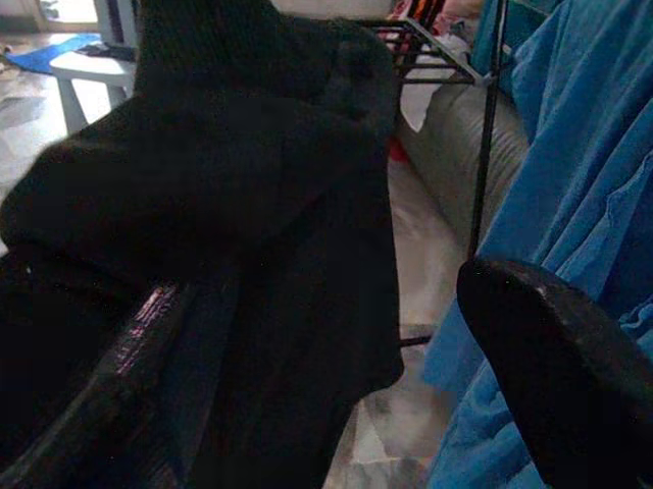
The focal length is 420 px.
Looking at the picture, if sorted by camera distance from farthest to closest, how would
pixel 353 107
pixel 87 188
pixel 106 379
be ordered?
pixel 353 107 > pixel 87 188 > pixel 106 379

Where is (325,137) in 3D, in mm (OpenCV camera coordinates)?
(-1, -28, 108)

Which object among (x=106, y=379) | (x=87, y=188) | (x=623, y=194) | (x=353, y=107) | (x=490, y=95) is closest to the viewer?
(x=106, y=379)

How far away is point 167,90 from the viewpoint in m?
0.088

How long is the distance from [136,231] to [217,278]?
0.019m

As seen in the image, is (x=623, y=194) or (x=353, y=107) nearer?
(x=353, y=107)

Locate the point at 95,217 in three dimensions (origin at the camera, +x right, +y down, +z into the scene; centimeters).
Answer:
(-4.4, -0.5, 7.8)

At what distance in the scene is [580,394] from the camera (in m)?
0.062

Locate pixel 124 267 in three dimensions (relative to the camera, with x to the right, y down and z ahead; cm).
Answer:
(-4.0, 0.4, 8.1)

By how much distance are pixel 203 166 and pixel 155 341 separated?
3.8 cm

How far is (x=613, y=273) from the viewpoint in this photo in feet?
0.834

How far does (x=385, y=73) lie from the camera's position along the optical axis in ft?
0.433

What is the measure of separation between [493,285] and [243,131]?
0.206 ft

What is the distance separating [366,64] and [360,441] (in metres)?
0.736

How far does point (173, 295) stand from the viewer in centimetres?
6.9

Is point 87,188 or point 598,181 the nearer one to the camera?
point 87,188

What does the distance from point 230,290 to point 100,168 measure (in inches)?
1.31

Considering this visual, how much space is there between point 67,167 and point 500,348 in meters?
0.092

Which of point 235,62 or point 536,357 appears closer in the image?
point 536,357

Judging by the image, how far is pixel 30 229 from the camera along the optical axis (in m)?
0.075

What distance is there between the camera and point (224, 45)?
9.4cm

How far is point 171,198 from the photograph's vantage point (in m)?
0.081

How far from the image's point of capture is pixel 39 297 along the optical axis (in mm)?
77
